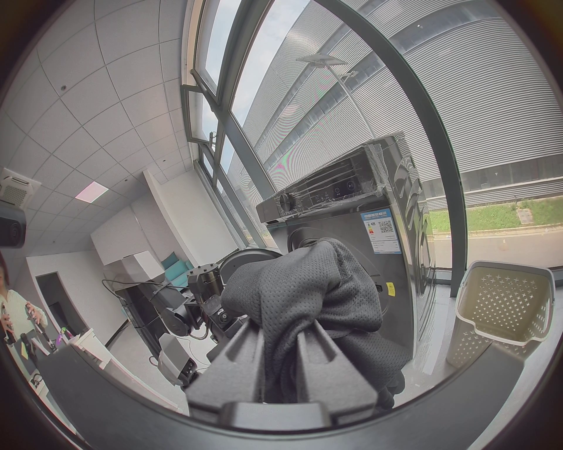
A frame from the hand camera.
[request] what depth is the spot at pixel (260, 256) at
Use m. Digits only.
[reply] 0.68
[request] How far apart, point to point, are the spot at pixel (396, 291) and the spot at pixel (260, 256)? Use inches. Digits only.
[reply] 21
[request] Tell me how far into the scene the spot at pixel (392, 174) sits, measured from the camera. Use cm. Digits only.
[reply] 25
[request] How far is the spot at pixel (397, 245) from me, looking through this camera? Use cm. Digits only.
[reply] 26
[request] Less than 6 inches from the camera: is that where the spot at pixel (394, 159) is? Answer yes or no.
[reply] No.
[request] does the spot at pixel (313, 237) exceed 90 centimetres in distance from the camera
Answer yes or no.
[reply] No.
